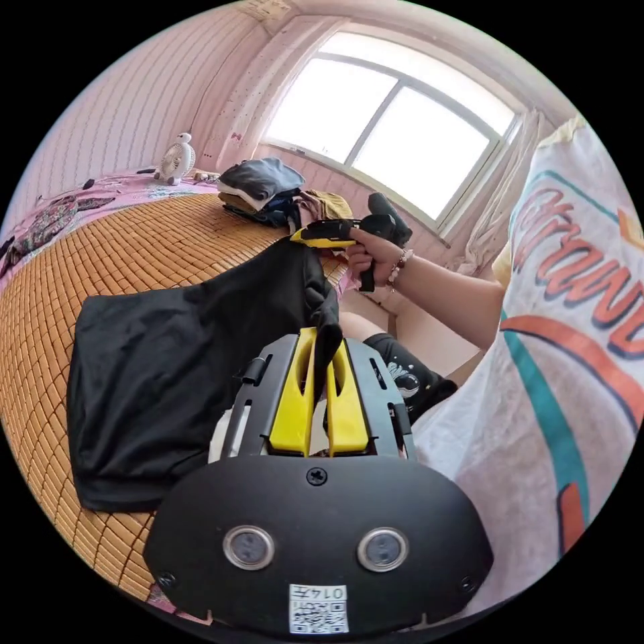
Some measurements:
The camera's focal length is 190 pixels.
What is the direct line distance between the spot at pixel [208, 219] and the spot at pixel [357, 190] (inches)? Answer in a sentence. The spot at pixel [357, 190] lies at a distance from the spot at pixel [208, 219] of about 52.7 in.
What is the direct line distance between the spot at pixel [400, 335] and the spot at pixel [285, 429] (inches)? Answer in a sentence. The spot at pixel [285, 429] lies at a distance from the spot at pixel [400, 335] of about 72.2 in.
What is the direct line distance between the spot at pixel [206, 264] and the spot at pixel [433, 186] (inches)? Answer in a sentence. The spot at pixel [433, 186] lies at a distance from the spot at pixel [206, 264] of about 76.5 in.
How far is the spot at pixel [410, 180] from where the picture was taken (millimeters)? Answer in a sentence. The camera is separated from the spot at pixel [410, 180] by 1312 mm.
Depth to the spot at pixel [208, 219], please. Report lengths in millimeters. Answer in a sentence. From the viewpoint of this photo, the spot at pixel [208, 219] is 550 mm away.
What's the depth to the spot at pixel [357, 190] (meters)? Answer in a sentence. The distance between the lens and the spot at pixel [357, 190] is 1.365 m.
